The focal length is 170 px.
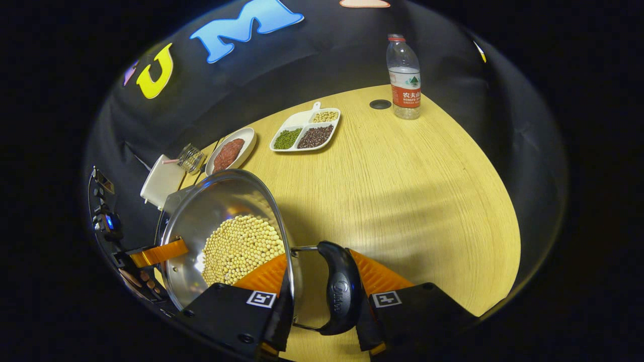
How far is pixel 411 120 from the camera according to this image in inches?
11.18

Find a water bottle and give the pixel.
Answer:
[404,75]

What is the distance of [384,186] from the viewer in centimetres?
22.7

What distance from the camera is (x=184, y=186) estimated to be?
1.622 feet

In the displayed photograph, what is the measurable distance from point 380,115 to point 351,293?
0.378 metres

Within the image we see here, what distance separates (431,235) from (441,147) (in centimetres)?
17.5

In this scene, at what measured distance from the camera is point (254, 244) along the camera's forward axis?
0.182 m

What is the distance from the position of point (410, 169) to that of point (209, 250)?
0.364 meters

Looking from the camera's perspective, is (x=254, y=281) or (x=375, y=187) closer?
(x=254, y=281)

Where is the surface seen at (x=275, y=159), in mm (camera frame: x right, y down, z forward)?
(-108, -66, 354)

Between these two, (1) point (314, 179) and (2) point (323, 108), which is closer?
(1) point (314, 179)

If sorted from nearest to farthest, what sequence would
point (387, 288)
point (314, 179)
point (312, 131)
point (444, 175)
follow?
1. point (387, 288)
2. point (444, 175)
3. point (314, 179)
4. point (312, 131)

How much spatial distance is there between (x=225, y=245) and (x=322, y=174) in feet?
0.689

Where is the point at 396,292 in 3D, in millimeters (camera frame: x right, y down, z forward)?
(38, 64, 60)

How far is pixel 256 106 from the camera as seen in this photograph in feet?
1.642

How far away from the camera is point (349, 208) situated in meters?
0.226

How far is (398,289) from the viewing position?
63 millimetres

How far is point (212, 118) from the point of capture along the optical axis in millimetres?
515

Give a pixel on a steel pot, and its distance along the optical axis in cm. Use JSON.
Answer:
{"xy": [221, 201], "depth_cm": 20.8}
